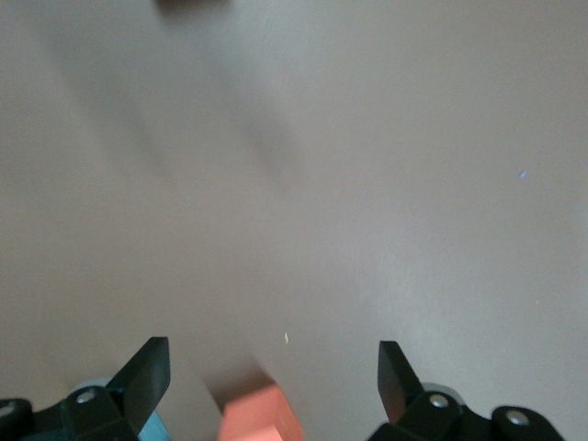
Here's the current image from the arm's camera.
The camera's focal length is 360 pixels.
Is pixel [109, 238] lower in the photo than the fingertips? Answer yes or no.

no

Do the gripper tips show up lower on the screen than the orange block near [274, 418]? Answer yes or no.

no

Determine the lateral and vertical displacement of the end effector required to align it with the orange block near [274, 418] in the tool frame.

left 0.010 metres and down 0.127 metres

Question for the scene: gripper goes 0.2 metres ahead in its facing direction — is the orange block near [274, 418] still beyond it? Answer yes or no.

no

